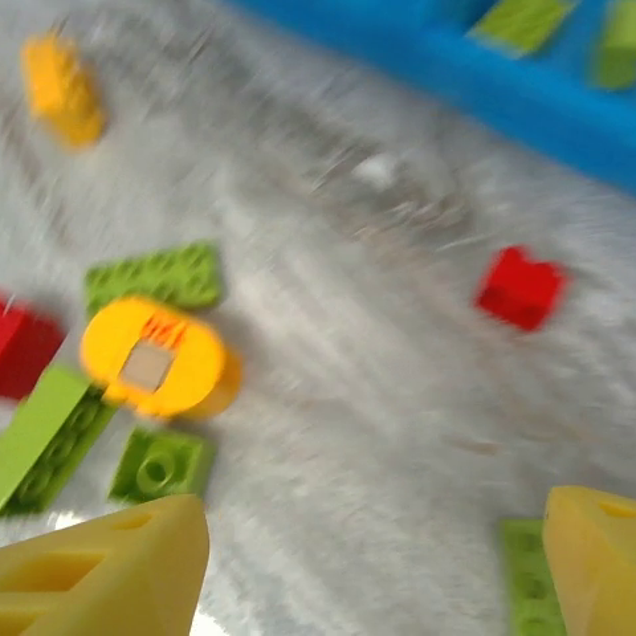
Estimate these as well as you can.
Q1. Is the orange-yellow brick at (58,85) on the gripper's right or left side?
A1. Left

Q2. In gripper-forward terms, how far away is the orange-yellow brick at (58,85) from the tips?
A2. Roughly 217 mm

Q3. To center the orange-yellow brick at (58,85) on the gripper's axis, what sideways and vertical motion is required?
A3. 157 mm left / 68 mm up

